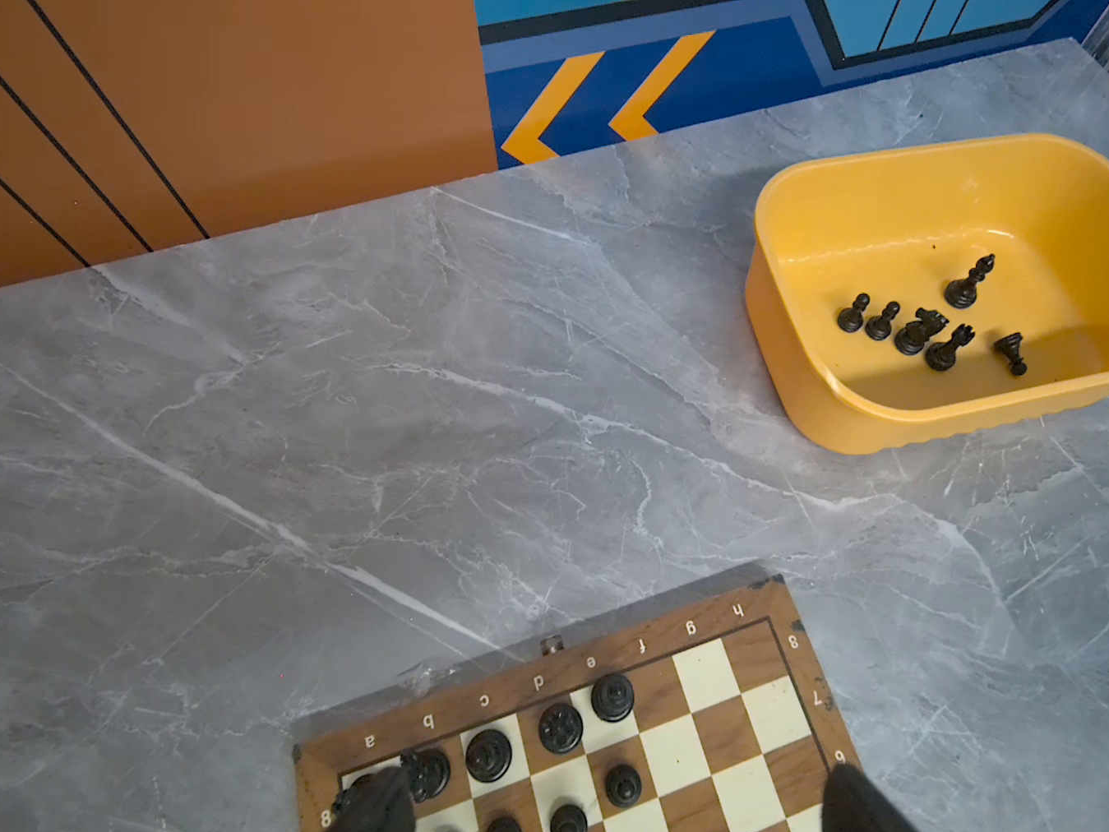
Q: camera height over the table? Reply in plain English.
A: The camera is at 0.289 m.
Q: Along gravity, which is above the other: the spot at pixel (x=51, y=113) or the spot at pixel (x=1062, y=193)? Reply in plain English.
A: The spot at pixel (x=51, y=113) is higher.
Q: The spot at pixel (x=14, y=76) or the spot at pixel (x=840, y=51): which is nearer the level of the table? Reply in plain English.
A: The spot at pixel (x=840, y=51) is lower.
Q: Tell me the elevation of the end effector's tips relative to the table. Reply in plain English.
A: The drop is 0.183 m.
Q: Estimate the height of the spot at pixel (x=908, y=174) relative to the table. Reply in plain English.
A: It's 0.053 m up.
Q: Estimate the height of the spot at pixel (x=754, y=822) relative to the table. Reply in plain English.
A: It's 0.015 m up.
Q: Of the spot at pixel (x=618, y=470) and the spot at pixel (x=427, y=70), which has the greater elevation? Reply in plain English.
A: The spot at pixel (x=427, y=70) is higher.
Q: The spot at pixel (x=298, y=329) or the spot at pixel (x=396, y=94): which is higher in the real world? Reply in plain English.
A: The spot at pixel (x=396, y=94) is higher.
